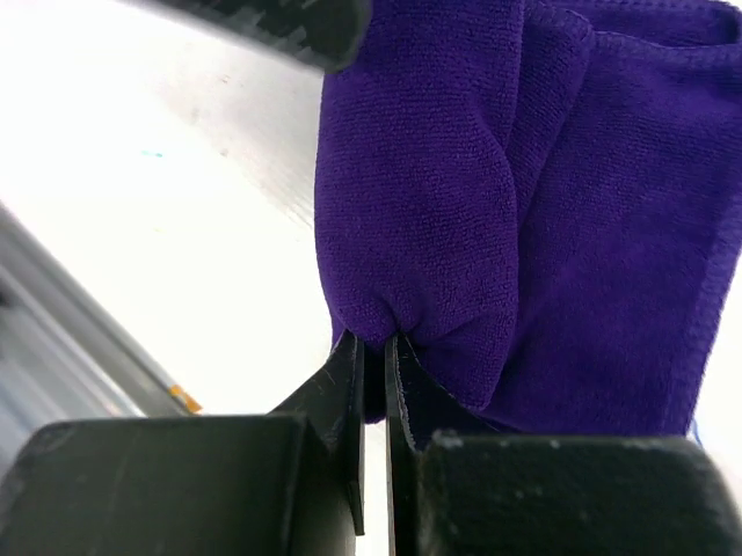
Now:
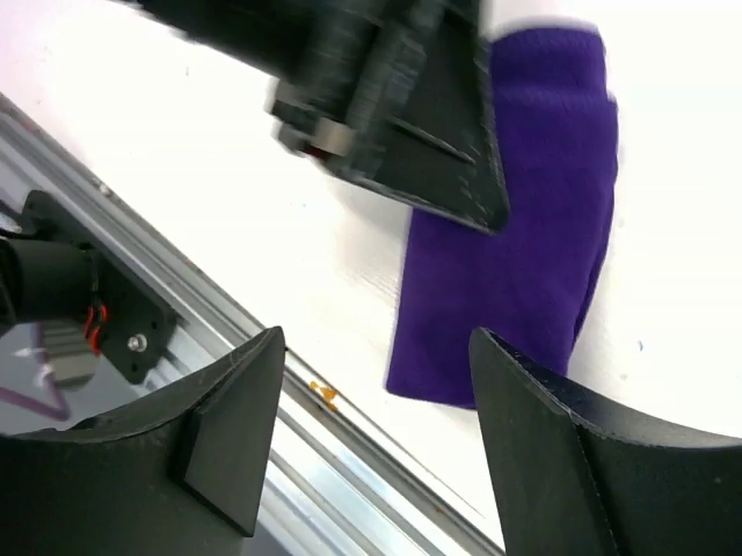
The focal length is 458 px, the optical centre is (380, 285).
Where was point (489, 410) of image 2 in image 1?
on the gripper
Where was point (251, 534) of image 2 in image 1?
on the gripper
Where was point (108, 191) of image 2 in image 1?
out of view
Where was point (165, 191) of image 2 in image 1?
out of view
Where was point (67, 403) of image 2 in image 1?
out of view
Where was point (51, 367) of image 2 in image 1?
out of view
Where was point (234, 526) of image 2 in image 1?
on the gripper
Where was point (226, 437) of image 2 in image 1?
on the gripper
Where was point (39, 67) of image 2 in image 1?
out of view
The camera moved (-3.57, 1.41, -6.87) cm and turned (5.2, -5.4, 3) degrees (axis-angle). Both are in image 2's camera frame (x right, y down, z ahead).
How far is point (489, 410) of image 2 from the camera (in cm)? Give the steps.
In image 1: it moves with the camera, so can't triangulate
Estimated depth ~ 12.4 cm
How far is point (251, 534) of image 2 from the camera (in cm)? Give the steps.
In image 1: it moves with the camera, so can't triangulate
Estimated depth ~ 11.2 cm
